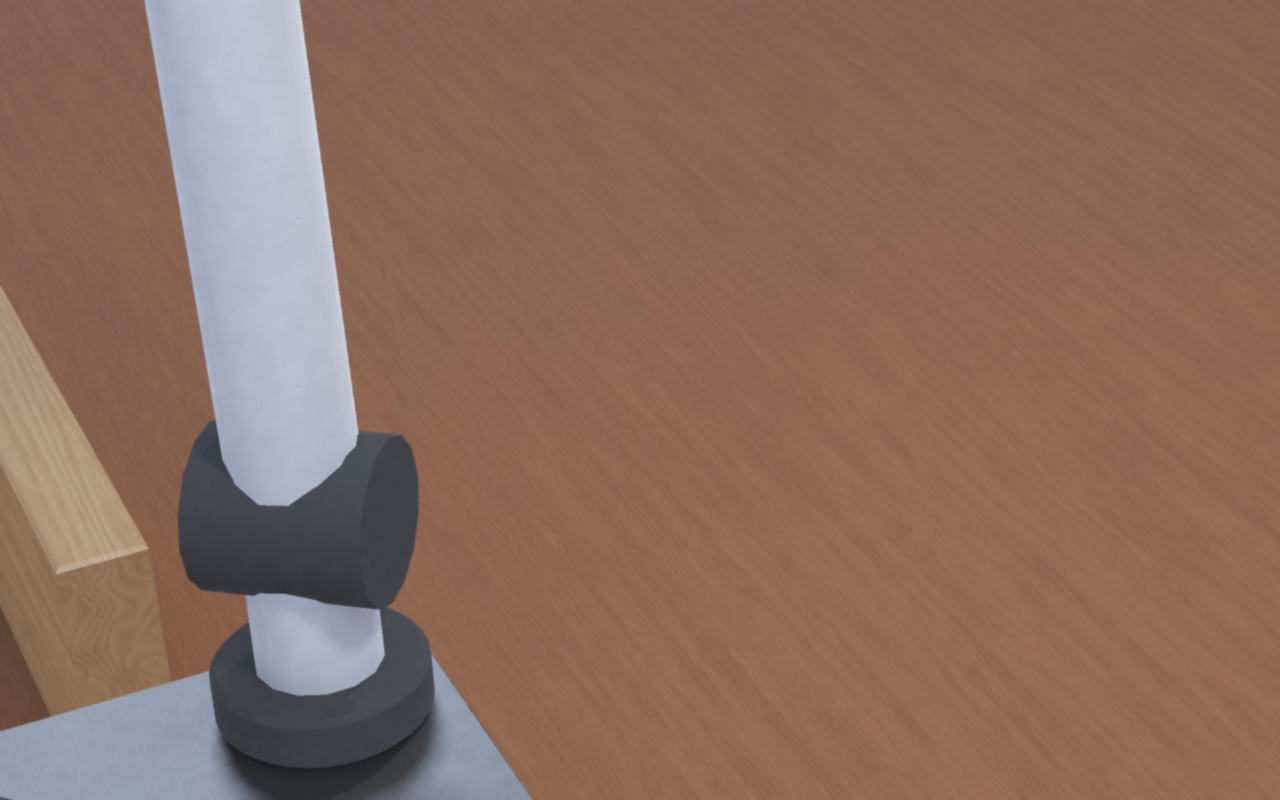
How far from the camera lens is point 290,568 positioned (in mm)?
1539

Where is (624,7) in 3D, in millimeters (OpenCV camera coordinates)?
(-24, -603, 4208)

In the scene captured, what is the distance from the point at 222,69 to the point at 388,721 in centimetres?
41.7

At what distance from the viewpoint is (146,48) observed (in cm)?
415.5

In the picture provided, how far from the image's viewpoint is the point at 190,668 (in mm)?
2743

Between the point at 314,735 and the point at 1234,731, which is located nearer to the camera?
the point at 314,735

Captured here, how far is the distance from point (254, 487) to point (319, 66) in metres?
2.604

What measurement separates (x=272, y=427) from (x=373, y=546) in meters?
0.094

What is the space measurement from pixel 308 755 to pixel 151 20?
44.6 cm

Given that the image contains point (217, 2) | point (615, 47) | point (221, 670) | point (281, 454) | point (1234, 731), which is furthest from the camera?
point (615, 47)

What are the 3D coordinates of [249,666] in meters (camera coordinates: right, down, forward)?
(-0.232, 0.158, 1.627)

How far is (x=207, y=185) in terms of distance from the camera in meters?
1.425

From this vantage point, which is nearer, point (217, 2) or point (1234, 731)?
point (217, 2)

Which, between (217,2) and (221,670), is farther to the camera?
(221,670)

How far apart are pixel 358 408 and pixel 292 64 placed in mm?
1785

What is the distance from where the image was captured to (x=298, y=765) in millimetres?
1591

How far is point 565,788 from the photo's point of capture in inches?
100.31

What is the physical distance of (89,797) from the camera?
158.2 cm

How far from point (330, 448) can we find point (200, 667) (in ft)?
4.170

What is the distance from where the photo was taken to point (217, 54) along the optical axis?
1.381 meters

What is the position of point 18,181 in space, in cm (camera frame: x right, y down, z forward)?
(-85.4, -30.0, 376.3)

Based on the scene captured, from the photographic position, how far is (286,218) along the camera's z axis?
1.441 meters

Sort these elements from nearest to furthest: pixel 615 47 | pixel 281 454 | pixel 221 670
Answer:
pixel 281 454
pixel 221 670
pixel 615 47
